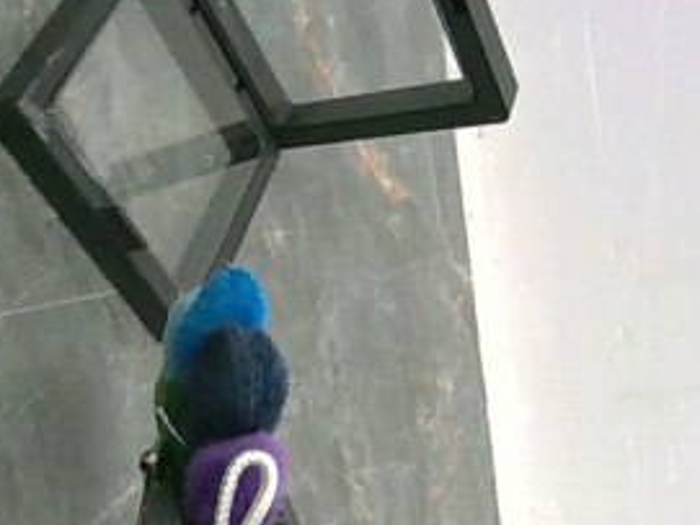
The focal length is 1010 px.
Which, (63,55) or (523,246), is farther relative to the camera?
(523,246)

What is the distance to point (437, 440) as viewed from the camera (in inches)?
14.42

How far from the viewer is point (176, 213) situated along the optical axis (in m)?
0.232

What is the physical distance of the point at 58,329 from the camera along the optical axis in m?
0.203

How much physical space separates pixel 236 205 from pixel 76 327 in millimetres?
59

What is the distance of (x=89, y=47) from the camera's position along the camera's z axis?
0.208m

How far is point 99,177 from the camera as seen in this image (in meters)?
0.211

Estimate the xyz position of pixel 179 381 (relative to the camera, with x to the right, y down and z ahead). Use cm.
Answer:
(-2.4, 1.7, 14.2)

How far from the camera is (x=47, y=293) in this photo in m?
0.202

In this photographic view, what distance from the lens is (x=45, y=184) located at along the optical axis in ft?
0.663

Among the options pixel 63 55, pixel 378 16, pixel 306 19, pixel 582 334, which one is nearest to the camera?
pixel 63 55

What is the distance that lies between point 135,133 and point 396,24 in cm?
17.5

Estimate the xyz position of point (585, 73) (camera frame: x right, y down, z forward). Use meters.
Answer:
(0.091, -0.073, 0.419)

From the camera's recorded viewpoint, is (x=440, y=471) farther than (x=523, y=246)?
No

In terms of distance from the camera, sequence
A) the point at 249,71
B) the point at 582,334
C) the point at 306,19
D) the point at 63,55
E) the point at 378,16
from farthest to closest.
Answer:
the point at 582,334
the point at 378,16
the point at 306,19
the point at 249,71
the point at 63,55

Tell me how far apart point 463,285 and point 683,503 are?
0.408 feet

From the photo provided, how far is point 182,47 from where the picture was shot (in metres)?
0.241

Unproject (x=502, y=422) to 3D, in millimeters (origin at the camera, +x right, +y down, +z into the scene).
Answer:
(64, 68, 430)

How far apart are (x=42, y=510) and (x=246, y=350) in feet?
0.267

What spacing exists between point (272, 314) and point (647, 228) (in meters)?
0.193

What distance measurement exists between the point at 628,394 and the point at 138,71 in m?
0.267

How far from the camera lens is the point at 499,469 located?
1.398 feet
